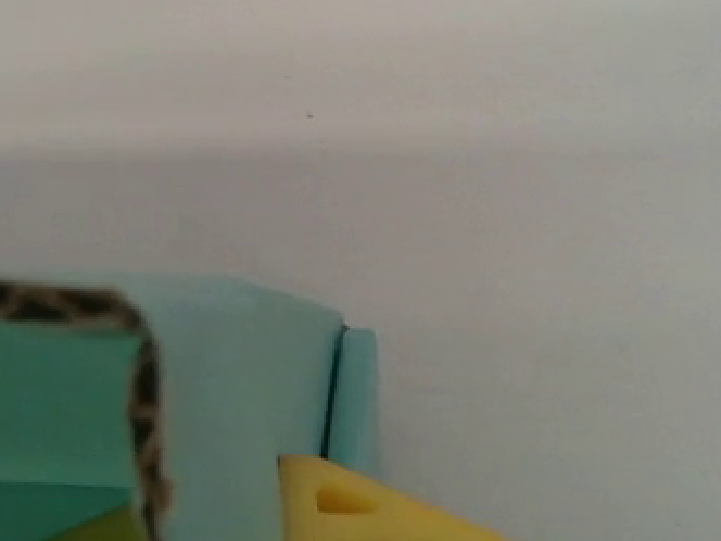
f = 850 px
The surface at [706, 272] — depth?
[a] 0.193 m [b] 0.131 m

a

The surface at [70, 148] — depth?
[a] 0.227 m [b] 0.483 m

a

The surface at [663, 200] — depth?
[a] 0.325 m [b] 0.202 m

b

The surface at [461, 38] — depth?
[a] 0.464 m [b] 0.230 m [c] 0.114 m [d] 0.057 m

b

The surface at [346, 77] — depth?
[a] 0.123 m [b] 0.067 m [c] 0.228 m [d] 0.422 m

c

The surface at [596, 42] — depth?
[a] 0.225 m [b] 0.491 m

a

